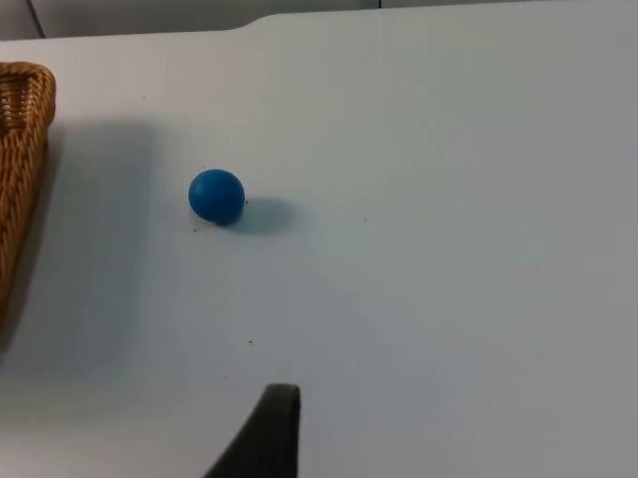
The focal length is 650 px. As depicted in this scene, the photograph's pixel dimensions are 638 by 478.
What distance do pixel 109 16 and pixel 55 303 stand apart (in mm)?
414

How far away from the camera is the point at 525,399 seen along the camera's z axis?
0.40 metres

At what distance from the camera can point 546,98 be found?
24.19 inches

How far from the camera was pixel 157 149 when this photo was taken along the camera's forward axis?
58.3cm

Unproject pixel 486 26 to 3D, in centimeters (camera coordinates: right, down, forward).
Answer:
(17.9, -22.9, 70.7)

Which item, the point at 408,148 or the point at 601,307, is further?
the point at 408,148

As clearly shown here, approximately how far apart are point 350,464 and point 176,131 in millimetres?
353

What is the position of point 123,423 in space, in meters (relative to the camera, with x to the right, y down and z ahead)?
(-0.121, 0.114, 0.401)

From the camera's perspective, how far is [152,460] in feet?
1.26

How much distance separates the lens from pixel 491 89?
627 millimetres

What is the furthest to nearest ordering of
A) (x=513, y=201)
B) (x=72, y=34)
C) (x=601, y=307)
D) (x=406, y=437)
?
(x=72, y=34) > (x=513, y=201) > (x=601, y=307) > (x=406, y=437)

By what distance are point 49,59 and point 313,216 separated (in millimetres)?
366

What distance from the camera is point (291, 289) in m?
0.47

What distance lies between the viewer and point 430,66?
2.160 ft

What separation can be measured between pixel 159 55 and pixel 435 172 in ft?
1.07

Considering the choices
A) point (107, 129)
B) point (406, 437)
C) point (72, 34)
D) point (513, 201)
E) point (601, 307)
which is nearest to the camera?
point (406, 437)

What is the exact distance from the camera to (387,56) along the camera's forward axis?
673 mm

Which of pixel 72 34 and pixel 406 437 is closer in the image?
pixel 406 437

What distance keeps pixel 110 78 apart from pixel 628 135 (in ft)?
1.62

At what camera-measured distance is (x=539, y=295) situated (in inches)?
17.97

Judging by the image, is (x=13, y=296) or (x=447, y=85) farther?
(x=447, y=85)

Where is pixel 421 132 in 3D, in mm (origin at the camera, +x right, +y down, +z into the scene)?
(92, -96, 587)

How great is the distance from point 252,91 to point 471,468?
41.5 cm
